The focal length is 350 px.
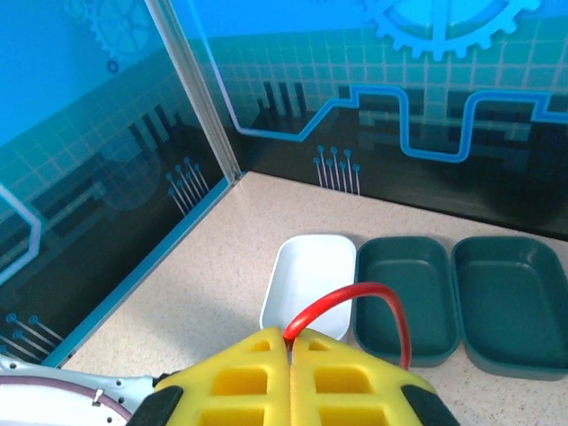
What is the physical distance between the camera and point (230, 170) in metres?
1.115

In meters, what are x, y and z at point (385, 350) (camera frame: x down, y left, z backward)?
(0.237, -0.175, -0.602)

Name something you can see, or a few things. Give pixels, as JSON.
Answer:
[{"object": "red cable", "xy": [363, 289]}]

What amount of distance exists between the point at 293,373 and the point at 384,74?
2.240ft

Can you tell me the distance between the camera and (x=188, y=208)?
1.034 metres

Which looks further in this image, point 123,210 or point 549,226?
point 123,210

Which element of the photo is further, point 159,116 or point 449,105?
point 159,116

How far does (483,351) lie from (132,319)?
2.310 ft

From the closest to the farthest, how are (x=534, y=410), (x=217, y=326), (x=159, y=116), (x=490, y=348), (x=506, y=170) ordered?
(x=534, y=410), (x=490, y=348), (x=506, y=170), (x=217, y=326), (x=159, y=116)

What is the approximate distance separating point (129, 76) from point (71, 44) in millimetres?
131

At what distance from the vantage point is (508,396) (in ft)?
1.682

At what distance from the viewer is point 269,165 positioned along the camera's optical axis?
1.029 meters

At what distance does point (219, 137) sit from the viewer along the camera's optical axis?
3.412ft

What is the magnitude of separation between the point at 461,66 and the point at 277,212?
529mm

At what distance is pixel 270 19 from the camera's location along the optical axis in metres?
0.708

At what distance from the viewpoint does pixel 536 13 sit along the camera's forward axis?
48.0 cm

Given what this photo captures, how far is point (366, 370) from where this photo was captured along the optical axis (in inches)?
2.69

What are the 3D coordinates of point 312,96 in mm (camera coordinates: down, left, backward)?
(-258, -63, -781)
